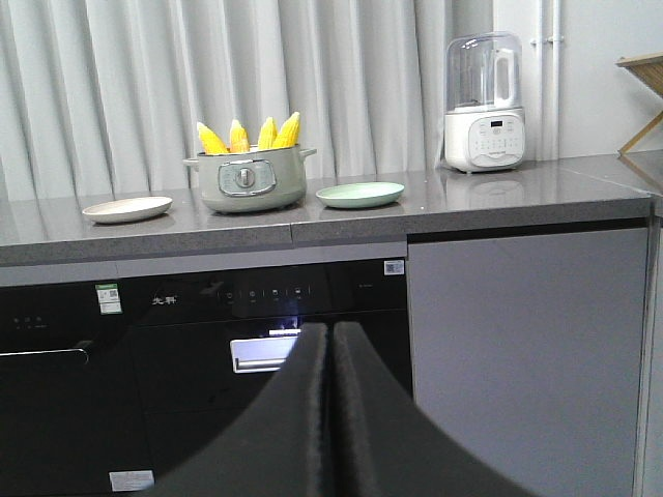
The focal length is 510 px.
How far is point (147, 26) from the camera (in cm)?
154.7
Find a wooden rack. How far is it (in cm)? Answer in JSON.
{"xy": [645, 67], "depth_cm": 141.1}
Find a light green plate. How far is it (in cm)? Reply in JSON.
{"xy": [359, 199], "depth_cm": 107.2}
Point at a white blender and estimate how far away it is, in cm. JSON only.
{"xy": [484, 118], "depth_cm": 138.8}
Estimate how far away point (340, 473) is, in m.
0.10
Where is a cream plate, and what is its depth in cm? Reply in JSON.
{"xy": [127, 209], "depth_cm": 126.4}
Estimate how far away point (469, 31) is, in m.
1.53
